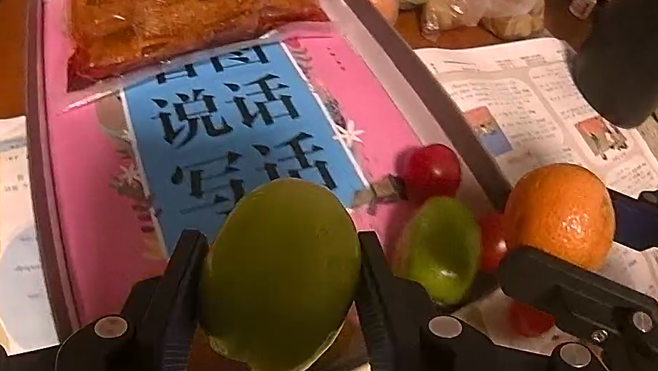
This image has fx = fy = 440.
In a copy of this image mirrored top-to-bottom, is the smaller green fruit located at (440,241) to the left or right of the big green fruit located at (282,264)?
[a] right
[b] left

a

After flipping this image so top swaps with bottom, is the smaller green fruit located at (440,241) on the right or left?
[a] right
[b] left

a

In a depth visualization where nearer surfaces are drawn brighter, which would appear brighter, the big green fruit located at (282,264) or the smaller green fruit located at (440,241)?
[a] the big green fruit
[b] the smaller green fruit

a

